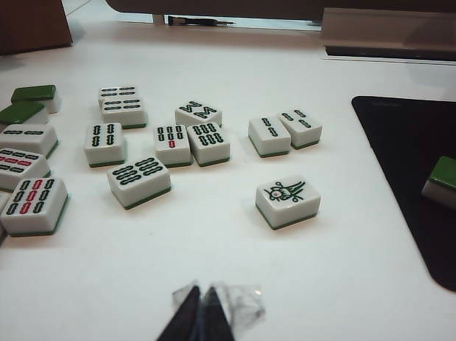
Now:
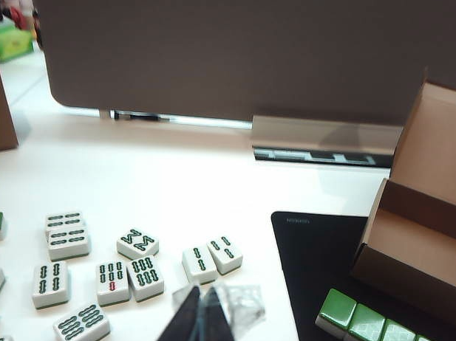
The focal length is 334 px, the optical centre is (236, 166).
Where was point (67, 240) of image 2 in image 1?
[122, 107]
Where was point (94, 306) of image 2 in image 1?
[153, 159]
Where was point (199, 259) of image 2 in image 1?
[270, 127]
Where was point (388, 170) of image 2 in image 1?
out of view
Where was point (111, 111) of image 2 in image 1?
[165, 16]
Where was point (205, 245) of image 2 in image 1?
[276, 116]
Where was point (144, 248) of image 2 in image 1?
[205, 116]
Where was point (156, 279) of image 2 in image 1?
[221, 140]
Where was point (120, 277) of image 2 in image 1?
[180, 138]
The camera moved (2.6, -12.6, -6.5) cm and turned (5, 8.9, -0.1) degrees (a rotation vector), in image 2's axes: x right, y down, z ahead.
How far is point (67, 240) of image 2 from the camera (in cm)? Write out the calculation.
In image 1: (122, 107)
Lens distortion: small
With the camera's turn undone = (122, 107) rotated by (-5, -8.9, 0.1) degrees = (62, 133)
Disparity in y = 133 - 240 = -107 px
Pixels from centre = 133 - 166 = -33 px
Depth = (focal length · move down - pixels from centre · move ahead) / disparity = (334 · (-12.6) - (-33) · (-6.5)) / (-107) = (-4208.4 - 214.5) / (-107) = -4422.9 / (-107) = 41.3 cm
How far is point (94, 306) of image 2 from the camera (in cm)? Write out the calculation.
In image 1: (153, 159)
Lens distortion: small
With the camera's turn undone = (153, 159) rotated by (-5, -8.9, 0.1) degrees = (95, 188)
Disparity in y = 188 - 306 = -118 px
Pixels from centre = 188 - 166 = 22 px
Depth = (focal length · move down - pixels from centre · move ahead) / disparity = (334 · (-12.6) - 22 · (-6.5)) / (-118) = (-4208.4 - (-143)) / (-118) = -4065.4 / (-118) = 34.5 cm
